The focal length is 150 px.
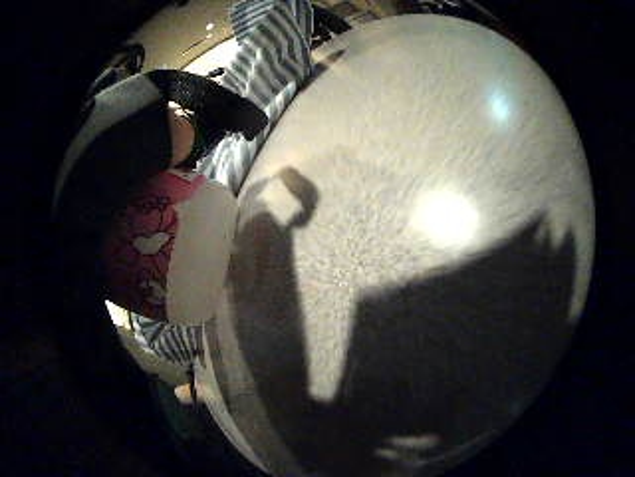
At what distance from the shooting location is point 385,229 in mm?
23

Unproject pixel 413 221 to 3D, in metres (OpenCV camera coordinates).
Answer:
(0.013, -0.001, 0.020)

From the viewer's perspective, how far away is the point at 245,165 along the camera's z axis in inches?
3.57

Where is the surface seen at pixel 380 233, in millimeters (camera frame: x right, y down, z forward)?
(9, 1, 23)

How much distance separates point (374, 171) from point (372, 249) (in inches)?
0.59

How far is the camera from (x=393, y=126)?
0.087ft

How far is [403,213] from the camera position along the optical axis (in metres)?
0.021

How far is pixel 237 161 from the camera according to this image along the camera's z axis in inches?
3.52

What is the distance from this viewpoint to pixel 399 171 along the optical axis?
23 millimetres

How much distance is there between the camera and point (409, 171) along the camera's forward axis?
0.87 inches

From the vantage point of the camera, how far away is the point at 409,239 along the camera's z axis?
0.020 meters

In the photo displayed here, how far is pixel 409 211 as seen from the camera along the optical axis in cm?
2.1

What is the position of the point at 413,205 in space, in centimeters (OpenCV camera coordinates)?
(1.4, -0.4, 2.0)
